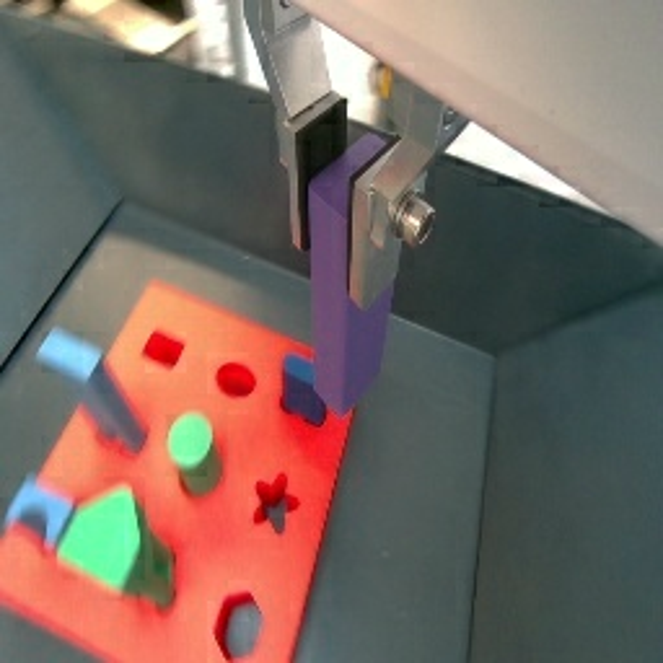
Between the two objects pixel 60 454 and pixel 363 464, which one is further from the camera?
pixel 363 464

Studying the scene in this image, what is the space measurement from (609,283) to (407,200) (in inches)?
13.88

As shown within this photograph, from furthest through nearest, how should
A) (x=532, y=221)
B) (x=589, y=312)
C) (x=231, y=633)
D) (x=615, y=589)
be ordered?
(x=589, y=312)
(x=532, y=221)
(x=231, y=633)
(x=615, y=589)

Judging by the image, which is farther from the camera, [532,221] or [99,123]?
[99,123]

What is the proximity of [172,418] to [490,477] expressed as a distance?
0.303 metres

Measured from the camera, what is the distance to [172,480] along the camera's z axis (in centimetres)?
33.2

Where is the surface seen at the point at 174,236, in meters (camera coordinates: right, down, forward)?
(-0.188, -0.089, 0.507)

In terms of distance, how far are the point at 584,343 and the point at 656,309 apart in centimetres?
5.8

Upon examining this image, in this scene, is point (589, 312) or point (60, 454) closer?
point (60, 454)

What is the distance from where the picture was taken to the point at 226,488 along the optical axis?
332mm

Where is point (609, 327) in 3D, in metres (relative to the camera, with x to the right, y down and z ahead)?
(0.265, -0.003, 0.371)

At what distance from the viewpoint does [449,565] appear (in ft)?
1.192

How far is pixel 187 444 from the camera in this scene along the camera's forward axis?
0.294 metres

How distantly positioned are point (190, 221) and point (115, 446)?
242 mm

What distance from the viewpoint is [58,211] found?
46.9 centimetres

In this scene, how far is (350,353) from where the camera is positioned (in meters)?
0.185

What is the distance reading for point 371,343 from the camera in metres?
0.196

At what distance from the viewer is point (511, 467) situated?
380 mm

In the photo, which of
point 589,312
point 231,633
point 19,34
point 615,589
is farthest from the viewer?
point 19,34

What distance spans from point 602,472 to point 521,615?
0.350 ft

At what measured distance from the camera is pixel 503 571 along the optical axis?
341mm

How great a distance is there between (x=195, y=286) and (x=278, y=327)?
108mm

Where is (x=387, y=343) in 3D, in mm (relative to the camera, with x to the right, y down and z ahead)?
(72, 10, 459)
